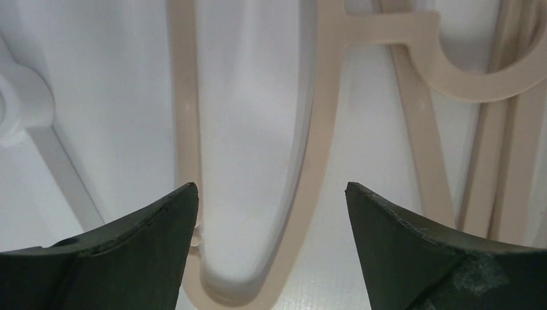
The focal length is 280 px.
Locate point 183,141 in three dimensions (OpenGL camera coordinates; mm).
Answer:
(-68, 11, -207)

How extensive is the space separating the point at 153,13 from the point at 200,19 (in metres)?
0.036

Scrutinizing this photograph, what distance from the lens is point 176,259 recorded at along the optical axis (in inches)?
4.54

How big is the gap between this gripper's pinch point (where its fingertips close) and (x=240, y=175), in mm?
62

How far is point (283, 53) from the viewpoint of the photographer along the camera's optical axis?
0.611 feet

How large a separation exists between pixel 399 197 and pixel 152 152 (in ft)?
0.609

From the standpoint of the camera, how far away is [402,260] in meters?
0.084

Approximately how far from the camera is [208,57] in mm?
195

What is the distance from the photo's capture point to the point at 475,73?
0.556ft

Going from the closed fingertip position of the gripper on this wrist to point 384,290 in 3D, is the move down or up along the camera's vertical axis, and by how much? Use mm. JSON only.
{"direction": "down", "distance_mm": 30}

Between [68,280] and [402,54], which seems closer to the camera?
[68,280]

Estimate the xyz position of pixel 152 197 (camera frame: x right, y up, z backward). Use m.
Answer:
(-0.098, -0.034, -0.222)

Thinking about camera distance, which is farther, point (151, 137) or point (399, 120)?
point (151, 137)

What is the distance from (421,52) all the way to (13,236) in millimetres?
363

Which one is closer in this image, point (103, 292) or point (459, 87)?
point (103, 292)

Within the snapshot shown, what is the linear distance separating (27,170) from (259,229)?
0.186 meters

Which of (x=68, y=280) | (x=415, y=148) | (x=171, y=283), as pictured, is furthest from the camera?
(x=415, y=148)

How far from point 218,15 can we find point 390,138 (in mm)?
143

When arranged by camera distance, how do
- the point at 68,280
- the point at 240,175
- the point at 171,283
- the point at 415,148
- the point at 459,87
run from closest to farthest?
the point at 68,280, the point at 171,283, the point at 459,87, the point at 415,148, the point at 240,175

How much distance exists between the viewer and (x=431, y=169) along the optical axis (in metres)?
0.182

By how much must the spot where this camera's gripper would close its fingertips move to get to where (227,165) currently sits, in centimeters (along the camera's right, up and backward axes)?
(-3.4, 1.1, -5.7)

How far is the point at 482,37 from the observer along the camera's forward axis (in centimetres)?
16.6

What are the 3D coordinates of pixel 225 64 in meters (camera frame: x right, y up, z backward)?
(-0.035, 0.064, -0.194)

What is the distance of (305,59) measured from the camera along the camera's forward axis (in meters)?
0.185

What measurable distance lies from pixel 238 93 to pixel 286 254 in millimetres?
124

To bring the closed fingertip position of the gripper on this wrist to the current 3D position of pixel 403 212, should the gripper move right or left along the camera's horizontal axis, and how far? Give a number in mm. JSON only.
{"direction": "right", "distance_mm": 48}

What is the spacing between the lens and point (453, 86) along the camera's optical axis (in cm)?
15.9
